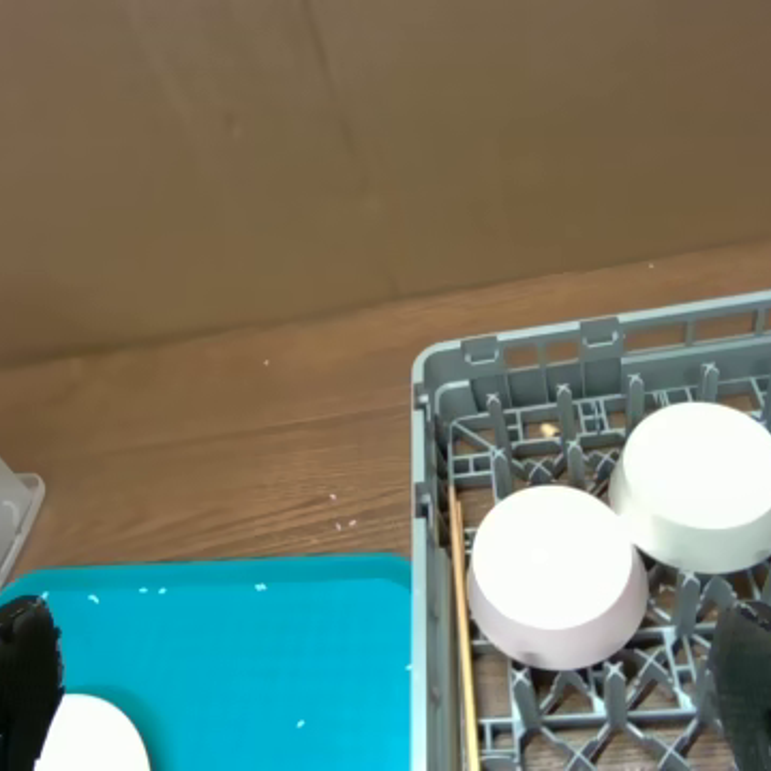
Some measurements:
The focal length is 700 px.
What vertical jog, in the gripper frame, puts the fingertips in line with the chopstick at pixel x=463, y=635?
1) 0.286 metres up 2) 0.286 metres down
2)
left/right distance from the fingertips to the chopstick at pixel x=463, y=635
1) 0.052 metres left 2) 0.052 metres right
2)
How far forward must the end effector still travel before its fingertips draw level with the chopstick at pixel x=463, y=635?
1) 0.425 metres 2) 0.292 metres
2)
